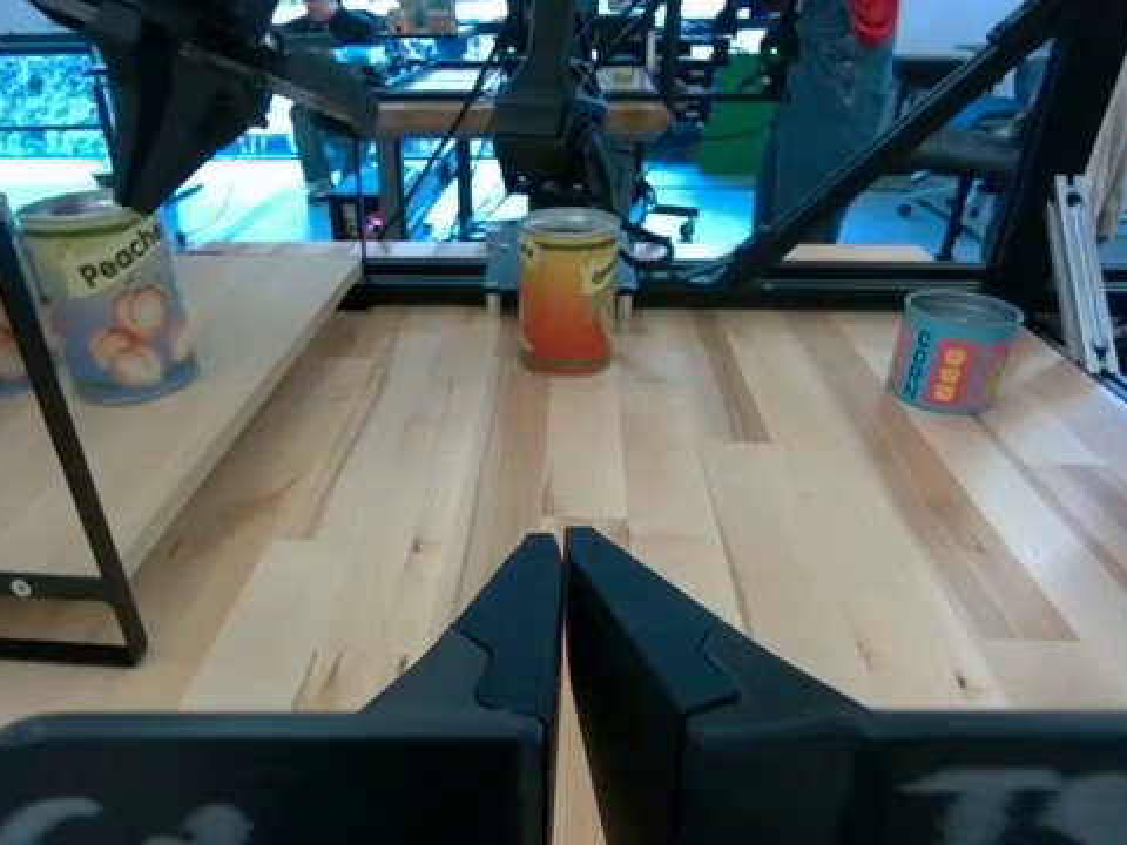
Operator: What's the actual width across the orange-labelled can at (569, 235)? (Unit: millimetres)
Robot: roughly 64 millimetres
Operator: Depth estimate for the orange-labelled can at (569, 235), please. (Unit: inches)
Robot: roughly 18.9 inches
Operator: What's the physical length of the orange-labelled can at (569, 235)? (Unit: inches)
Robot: roughly 4.3 inches
